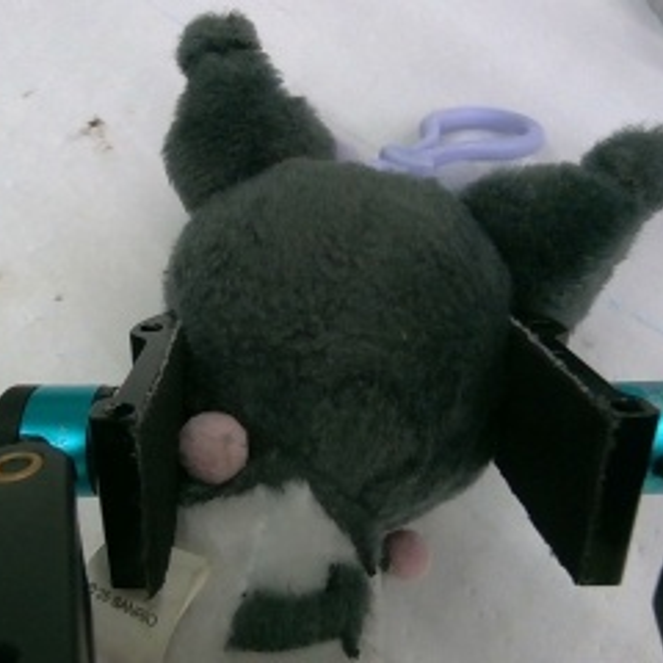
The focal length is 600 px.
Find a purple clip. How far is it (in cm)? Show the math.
Location: (459, 142)
Opposite edges: (380, 154), (537, 123)
Size in pixels = √((537 − 380)² + (154 − 123)²) = 160 px
Real size ≈ 3.8 cm
Distance from the camera = focal length × real size / size in pixels = 600 × 3.8 / 160 = 14.2 cm
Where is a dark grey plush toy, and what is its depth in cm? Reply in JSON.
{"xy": [335, 308], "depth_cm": 7.1}
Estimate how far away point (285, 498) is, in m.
0.068
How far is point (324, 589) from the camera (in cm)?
6.5
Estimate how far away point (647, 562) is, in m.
0.108
